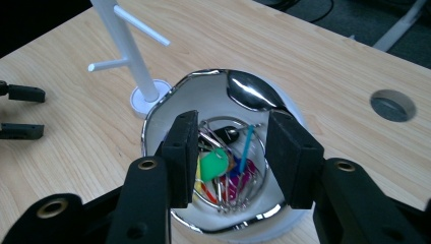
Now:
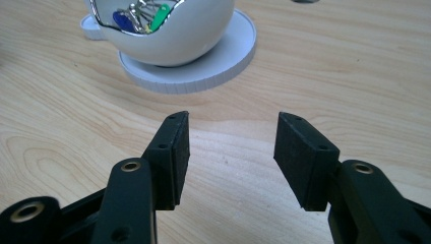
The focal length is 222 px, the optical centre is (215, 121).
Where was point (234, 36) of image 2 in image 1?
hidden
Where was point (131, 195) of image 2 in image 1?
on the gripper
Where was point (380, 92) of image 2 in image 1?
out of view
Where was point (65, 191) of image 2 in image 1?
out of view
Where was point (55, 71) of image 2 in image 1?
[100, 157]
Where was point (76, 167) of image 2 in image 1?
out of view
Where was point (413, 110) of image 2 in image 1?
out of view
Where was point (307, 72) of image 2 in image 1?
out of view
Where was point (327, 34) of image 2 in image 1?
[412, 189]
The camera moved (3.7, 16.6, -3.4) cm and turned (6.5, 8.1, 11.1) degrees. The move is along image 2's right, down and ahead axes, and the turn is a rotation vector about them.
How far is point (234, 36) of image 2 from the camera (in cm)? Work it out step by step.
In image 1: hidden, so can't triangulate
Estimated depth ≈ 26.2 cm
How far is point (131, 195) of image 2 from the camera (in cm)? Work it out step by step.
In image 1: it moves with the camera, so can't triangulate
Estimated depth ≈ 5.7 cm
